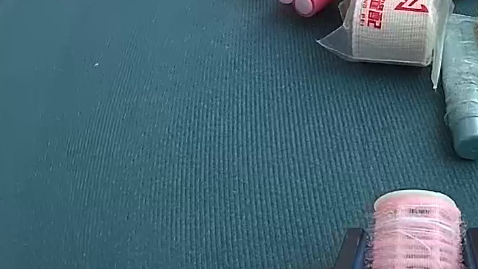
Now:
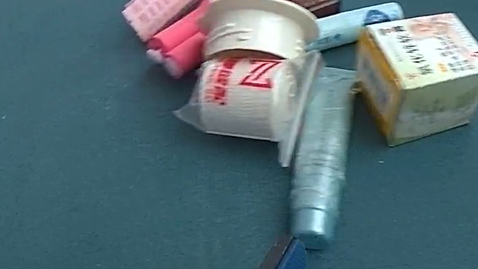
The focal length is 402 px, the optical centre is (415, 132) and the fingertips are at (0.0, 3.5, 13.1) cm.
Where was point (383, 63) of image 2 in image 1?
out of view
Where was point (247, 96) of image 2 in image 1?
[403, 19]
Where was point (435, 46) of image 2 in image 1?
out of view
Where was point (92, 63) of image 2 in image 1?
[198, 13]
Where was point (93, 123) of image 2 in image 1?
[213, 62]
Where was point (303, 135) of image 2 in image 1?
[448, 61]
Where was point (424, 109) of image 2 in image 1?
out of view
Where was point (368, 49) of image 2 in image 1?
out of view
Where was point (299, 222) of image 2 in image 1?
[464, 129]
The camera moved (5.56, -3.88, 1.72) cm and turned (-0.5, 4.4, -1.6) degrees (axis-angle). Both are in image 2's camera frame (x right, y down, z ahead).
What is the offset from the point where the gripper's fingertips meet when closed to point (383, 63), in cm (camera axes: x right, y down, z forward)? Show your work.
Same point in image 1: out of view, so can't triangulate
Depth by eye ≈ 18.3 cm
Right of the camera = (x - centre x) × depth / focal length = (383 - 415) × 18.3 / 402 = -1.5 cm
Down from the camera = (y - centre y) × depth / focal length = (63 - 132) × 18.3 / 402 = -3.1 cm
Offset = (right, down, depth) - fingertips = (-1.5, -3.1, 18.3) - (0.0, 3.5, 13.1) = (-1.5, -6.6, 5.2) cm
Is that point where the fingertips would close? no
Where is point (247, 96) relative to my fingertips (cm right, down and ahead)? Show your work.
Same point in image 1: (403, 19)
Lens distortion: too large to triangulate
Depth by eye ≈ 16.6 cm
Right of the camera ≈ -7.4 cm
Down from the camera ≈ -1.6 cm
Offset = (right, down, depth) - fingertips = (-7.4, -1.6, 16.6) - (0.0, 3.5, 13.1) = (-7.4, -5.1, 3.5) cm
Is that point where the fingertips would close? no
